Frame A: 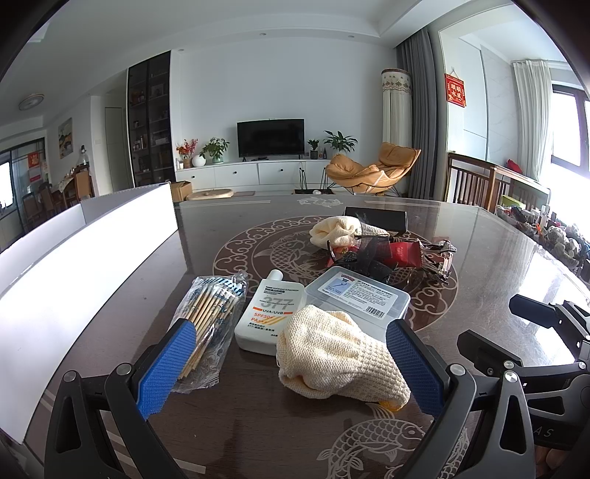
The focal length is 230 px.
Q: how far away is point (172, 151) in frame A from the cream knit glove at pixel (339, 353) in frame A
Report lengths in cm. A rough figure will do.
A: 333
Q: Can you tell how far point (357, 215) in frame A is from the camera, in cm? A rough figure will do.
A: 34
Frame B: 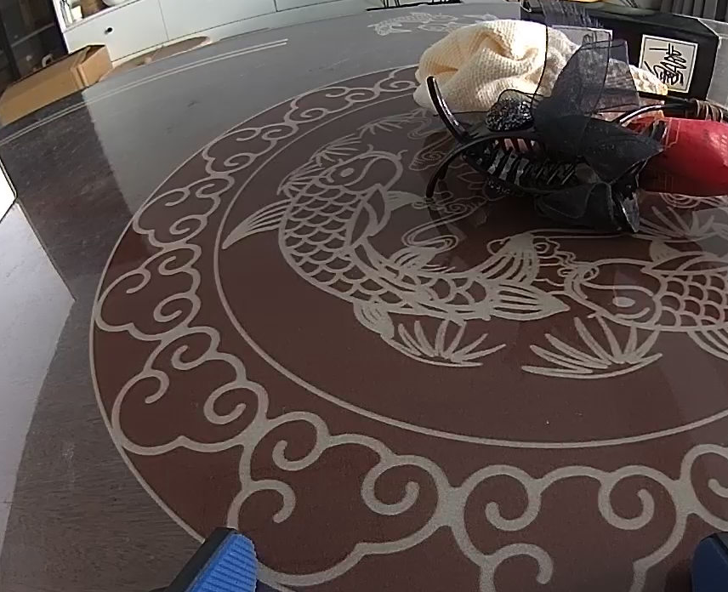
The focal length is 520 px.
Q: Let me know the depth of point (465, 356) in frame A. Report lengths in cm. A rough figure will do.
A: 10
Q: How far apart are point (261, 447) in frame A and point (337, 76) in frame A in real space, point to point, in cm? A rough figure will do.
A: 339
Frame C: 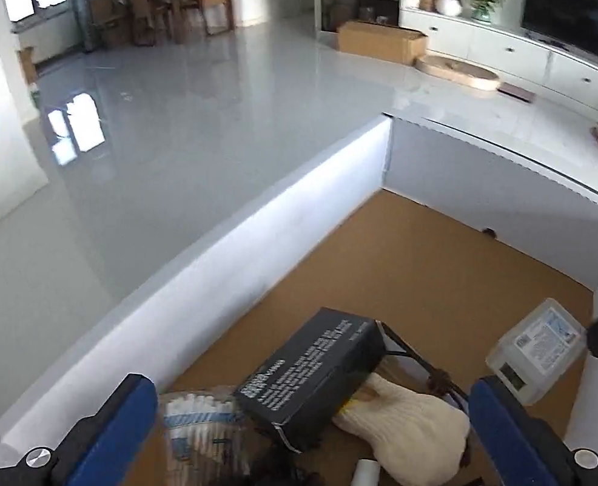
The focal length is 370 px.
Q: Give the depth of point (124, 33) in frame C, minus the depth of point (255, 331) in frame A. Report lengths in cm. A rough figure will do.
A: 370
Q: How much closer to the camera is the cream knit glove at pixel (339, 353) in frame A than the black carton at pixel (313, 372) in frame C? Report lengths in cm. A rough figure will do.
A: 10
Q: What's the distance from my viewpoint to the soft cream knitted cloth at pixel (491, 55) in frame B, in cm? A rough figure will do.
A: 18
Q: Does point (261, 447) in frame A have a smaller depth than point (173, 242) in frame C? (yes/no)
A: Yes
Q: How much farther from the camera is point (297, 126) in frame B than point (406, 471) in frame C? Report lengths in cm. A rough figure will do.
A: 9
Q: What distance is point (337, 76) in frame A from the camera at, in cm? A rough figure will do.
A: 228
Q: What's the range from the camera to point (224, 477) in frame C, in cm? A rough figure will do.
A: 20
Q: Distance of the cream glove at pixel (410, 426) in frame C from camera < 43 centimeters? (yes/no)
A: Yes
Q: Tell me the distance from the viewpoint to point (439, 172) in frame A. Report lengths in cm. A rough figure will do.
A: 205
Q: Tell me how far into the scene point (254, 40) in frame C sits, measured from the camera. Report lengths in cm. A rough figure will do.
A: 329
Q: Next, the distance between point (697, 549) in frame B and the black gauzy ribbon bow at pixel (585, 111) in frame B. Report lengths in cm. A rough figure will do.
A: 13
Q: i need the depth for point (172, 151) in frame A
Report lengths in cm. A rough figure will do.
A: 260
